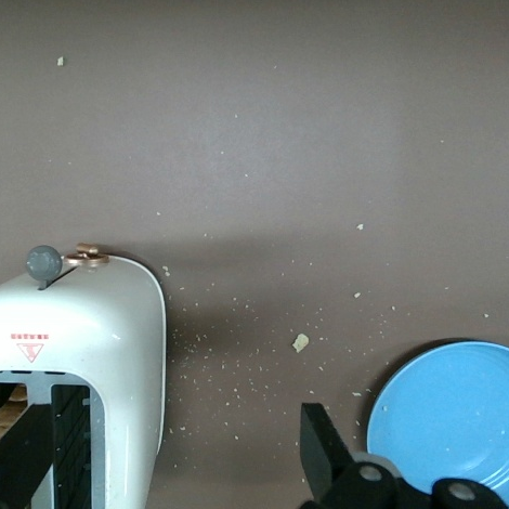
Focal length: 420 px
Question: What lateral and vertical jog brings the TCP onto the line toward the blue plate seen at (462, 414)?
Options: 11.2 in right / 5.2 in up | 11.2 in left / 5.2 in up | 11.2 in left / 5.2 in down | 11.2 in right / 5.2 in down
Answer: 11.2 in right / 5.2 in down

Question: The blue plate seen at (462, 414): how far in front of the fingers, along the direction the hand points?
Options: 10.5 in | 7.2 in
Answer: 10.5 in

